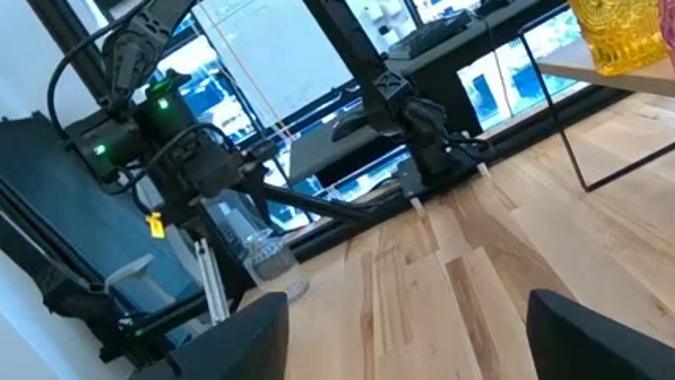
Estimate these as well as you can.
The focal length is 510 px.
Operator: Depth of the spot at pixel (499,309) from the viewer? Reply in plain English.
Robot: I'd estimate 41.9 centimeters.
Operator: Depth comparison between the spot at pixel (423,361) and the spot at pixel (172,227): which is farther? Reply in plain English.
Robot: The spot at pixel (172,227) lies farther out.
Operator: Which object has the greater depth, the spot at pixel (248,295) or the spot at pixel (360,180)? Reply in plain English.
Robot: The more distant is the spot at pixel (360,180).
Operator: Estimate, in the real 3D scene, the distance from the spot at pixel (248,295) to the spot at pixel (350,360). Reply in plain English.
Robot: I get 35.7 centimeters.
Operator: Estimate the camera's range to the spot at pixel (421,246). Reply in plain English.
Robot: Estimated at 61.9 centimeters.
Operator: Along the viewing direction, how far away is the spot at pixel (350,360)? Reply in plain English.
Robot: It's 47.1 centimeters away.
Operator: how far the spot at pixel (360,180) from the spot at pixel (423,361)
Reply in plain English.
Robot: I get 75.0 centimeters.
